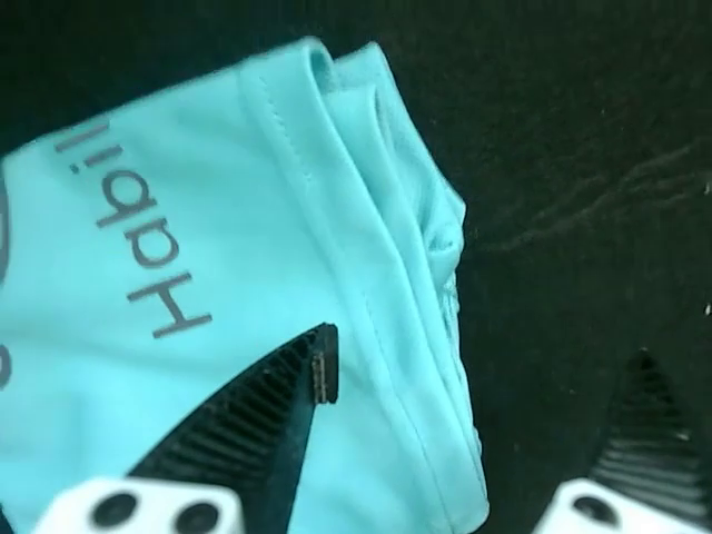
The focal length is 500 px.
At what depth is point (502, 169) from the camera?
0.154 m

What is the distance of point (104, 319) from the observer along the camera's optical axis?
0.157 m

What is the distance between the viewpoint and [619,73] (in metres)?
0.145

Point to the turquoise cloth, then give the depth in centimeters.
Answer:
[199, 256], 15.3 centimeters

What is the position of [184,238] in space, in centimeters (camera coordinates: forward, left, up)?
(15.3, 5.6, 0.9)

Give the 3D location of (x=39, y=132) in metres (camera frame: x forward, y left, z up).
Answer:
(0.160, 0.105, 0.043)

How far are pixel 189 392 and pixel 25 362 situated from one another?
2.06 inches

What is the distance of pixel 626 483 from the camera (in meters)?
0.081

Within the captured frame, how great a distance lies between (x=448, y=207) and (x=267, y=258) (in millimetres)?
57

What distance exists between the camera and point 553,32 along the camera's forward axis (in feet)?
0.471

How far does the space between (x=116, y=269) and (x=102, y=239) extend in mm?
10

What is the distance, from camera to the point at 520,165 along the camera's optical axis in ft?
0.502

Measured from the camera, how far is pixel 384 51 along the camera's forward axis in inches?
5.81

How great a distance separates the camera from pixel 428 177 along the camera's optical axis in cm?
14.9
